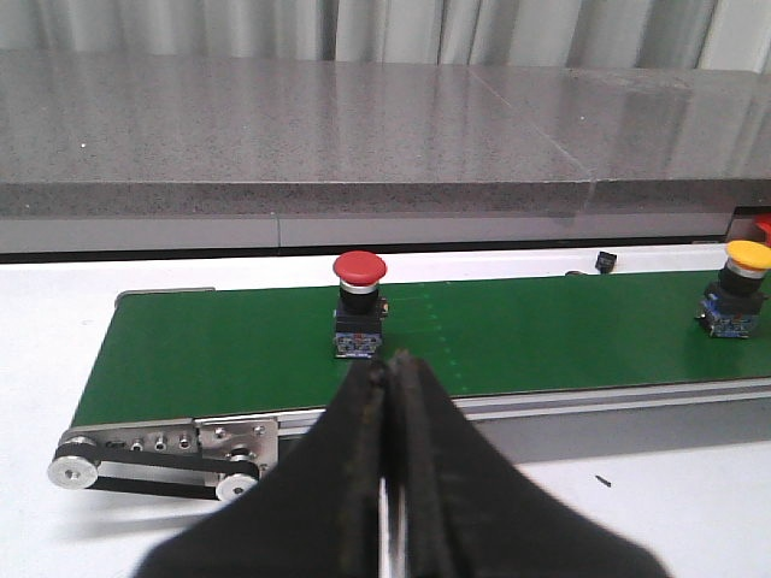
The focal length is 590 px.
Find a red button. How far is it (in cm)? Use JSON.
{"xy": [359, 267], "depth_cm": 42.0}
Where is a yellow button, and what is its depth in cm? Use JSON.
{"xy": [753, 255], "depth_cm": 46.3}
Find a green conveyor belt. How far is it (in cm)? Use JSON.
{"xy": [223, 352], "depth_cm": 43.8}
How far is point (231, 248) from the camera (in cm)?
69.4
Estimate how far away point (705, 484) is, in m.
0.444
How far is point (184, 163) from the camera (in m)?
0.676
